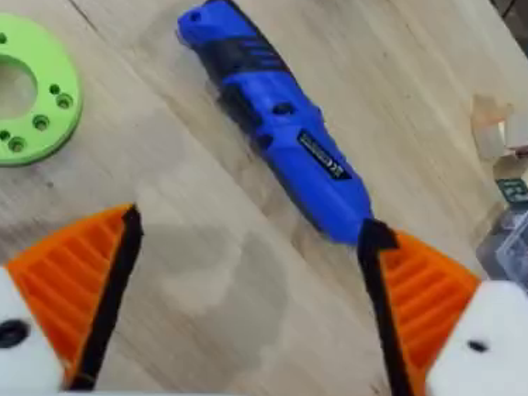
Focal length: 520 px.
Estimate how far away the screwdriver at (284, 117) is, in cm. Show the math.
Physical size: about 4.9 cm
Endpoints: (253, 141), (309, 99)
Size in the image = sqrt((309 - 253)^2 + (141 - 99)^2) = 70 px
Depth = focal length * physical size / size in the image = 520 * 4.9 / 70 = 36.4 cm
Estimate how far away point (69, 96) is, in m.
0.313
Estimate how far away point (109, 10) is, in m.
0.344
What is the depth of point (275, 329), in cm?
38.5
